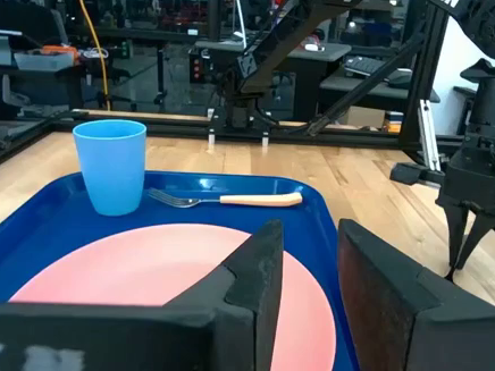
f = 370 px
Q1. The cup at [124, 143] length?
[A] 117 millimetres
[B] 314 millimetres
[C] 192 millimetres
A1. A

